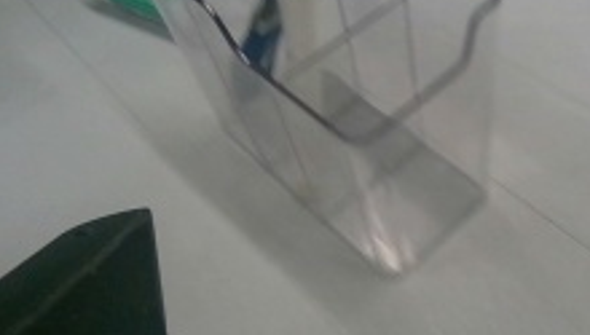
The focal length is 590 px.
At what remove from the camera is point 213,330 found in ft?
0.76

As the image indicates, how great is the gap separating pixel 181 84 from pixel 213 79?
9.0 cm

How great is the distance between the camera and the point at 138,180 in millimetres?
290

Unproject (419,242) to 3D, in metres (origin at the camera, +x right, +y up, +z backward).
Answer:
(0.050, -0.030, -0.226)

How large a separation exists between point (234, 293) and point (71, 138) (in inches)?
5.30

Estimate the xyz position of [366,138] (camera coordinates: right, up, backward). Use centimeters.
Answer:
(2.0, 0.8, -15.8)

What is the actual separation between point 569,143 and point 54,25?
30.7 cm

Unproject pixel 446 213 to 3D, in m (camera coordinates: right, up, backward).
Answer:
(0.061, -0.018, -0.228)

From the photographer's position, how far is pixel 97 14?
37.9 cm

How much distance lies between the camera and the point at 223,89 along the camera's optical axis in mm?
235

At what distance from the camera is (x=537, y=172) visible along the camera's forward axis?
0.778 feet

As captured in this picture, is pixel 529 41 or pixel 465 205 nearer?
pixel 465 205

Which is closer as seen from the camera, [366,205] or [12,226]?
[366,205]

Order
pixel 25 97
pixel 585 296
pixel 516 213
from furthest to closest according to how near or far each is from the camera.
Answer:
pixel 25 97 > pixel 516 213 > pixel 585 296

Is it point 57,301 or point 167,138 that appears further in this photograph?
point 167,138

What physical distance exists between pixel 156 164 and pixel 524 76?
0.18m

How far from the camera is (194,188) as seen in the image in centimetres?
27.8

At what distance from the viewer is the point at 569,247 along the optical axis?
0.21 meters

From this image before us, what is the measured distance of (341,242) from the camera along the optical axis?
9.49 inches

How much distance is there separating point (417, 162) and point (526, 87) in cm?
11.7

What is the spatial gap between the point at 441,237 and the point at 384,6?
9.3 centimetres

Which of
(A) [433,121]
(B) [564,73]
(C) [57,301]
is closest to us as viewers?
(C) [57,301]

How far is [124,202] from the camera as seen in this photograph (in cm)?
28.4
